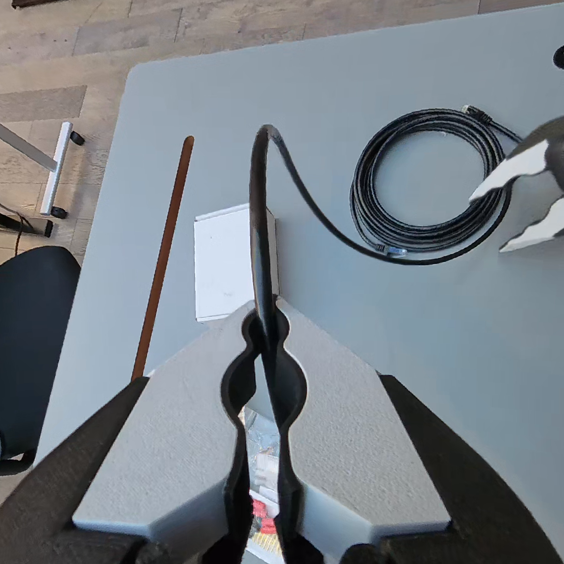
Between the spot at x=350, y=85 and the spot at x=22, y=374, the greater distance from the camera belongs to the spot at x=22, y=374.
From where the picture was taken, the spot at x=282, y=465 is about 7 cm away.
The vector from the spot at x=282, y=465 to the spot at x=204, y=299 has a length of 48 cm.
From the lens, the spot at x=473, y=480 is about 7 cm away.
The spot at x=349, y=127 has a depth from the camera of 61 cm.
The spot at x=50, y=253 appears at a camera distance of 109 cm.
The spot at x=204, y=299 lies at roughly 54 cm from the camera.
